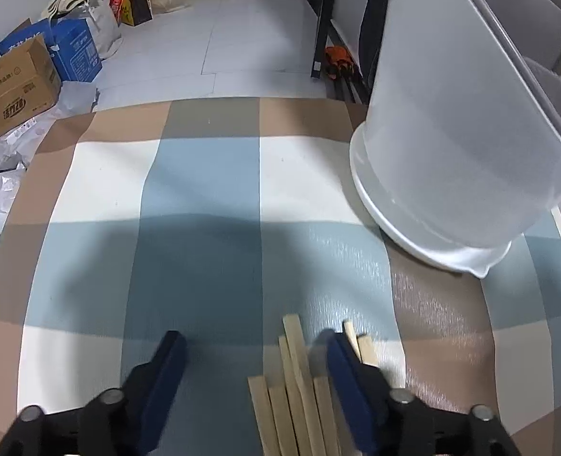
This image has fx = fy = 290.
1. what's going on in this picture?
a black gripper is over a checked cloth with several thin pale sticks between and near its fingers, a white container to the right, and boxes and plastic bags in the background.
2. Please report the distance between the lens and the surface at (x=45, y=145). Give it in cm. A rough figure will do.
17 cm
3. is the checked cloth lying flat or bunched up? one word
flat
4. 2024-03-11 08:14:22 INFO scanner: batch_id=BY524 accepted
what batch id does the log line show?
batch id BY524
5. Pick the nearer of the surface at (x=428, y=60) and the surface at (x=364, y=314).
the surface at (x=428, y=60)
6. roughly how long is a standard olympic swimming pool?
an olympic swimming pool is 50 metres long.
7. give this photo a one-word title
sticks
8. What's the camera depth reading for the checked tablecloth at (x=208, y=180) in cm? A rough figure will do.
16 cm
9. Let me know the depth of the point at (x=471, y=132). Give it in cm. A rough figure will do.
8 cm
